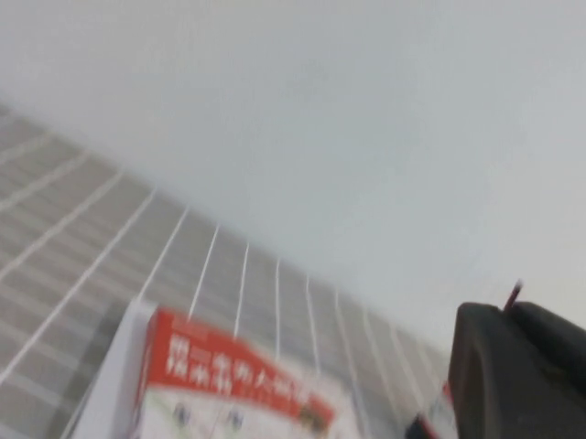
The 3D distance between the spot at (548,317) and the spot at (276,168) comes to 65.9 cm.
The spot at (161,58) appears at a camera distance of 70.2 cm.
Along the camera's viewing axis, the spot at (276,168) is 75.2 cm out.
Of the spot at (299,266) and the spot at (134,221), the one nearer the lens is the spot at (134,221).
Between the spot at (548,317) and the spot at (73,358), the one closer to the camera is the spot at (548,317).
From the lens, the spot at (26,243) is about 48.1 cm away.
